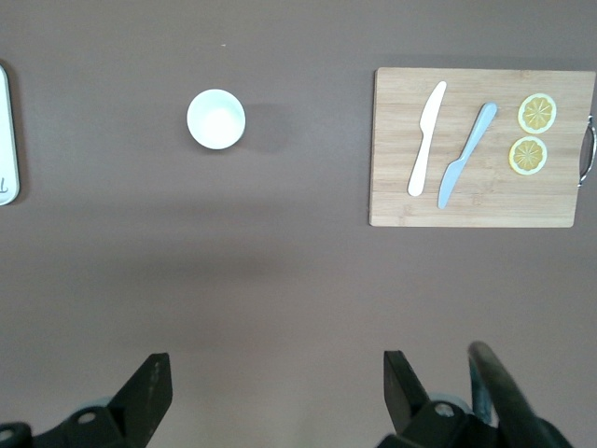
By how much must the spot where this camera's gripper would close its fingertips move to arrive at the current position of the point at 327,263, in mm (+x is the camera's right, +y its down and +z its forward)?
(55, 3, 430)

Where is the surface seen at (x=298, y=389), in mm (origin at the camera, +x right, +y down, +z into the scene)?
(-3, 289, 634)

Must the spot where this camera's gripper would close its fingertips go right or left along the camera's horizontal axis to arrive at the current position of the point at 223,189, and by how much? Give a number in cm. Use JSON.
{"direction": "left", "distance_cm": 11.1}

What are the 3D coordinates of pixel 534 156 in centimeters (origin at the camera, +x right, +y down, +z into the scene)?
(36.3, -10.7, 55.4)

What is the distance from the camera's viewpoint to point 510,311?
2.013ft

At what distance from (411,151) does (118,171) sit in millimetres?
457

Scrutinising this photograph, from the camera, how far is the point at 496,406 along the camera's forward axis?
0.100m

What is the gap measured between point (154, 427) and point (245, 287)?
0.470m

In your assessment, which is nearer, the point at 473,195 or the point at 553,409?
the point at 473,195

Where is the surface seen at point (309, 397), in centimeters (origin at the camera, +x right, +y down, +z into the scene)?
(1.5, 30.4, 63.7)

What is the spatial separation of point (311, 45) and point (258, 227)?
28.7cm

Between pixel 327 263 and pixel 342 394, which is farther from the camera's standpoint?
pixel 342 394

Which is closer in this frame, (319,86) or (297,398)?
(319,86)

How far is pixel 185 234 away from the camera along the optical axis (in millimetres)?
581

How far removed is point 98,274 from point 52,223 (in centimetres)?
10.8

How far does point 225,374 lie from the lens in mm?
626

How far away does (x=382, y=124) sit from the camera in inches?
21.37

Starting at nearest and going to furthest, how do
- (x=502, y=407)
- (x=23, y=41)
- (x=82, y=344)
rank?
(x=502, y=407), (x=23, y=41), (x=82, y=344)

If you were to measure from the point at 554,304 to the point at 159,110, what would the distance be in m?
0.723

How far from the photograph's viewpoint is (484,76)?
20.95 inches

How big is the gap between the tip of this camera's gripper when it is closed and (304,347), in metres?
0.480

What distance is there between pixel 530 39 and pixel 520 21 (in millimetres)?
30

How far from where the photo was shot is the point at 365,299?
1.986 feet

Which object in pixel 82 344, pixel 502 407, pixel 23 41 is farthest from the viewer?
pixel 82 344

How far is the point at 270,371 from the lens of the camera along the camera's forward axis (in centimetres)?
62.6

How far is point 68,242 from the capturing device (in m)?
0.581

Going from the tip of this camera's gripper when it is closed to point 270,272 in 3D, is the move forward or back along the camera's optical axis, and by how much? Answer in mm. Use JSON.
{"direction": "forward", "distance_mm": 431}
